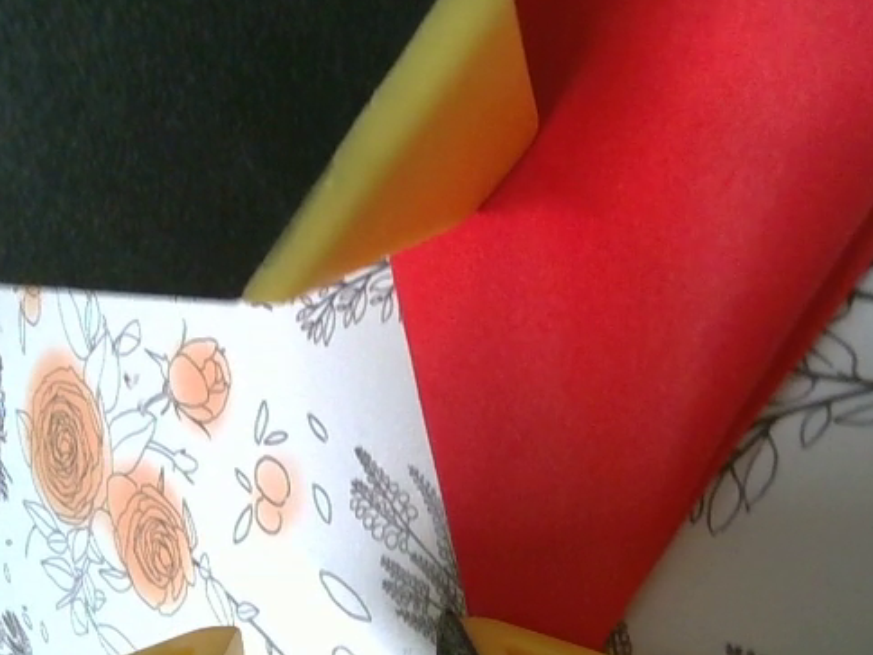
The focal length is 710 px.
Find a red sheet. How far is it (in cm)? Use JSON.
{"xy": [709, 184], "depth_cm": 7.2}
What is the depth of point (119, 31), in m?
0.048
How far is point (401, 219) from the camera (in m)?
0.073
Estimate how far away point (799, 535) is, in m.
0.069
